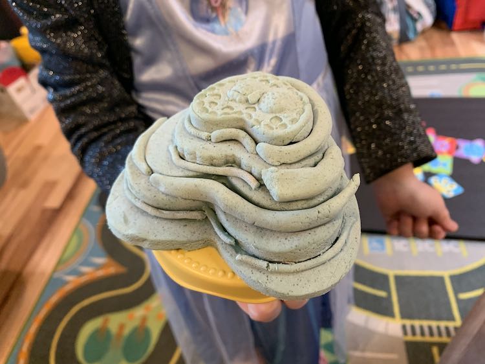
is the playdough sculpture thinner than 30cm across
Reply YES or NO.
YES
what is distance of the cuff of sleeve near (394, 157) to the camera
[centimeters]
57.7
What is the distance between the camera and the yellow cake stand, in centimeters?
44.4
